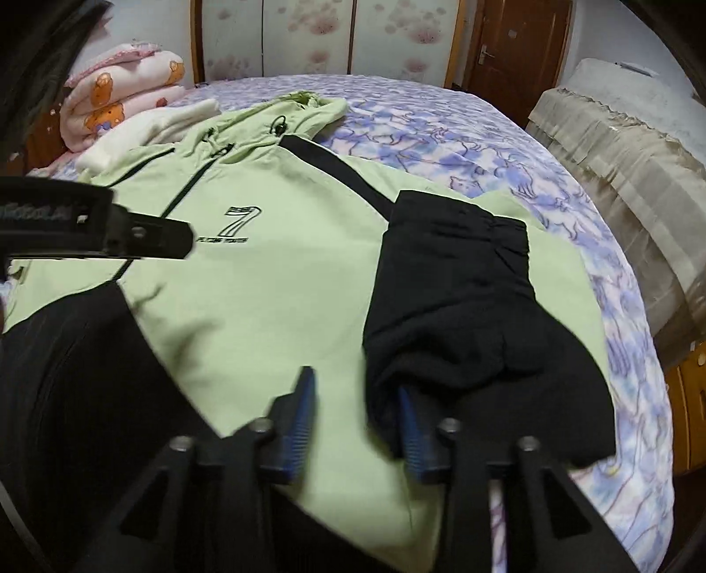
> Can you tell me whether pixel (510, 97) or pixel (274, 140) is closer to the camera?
pixel (274, 140)
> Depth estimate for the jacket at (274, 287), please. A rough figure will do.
~7 inches
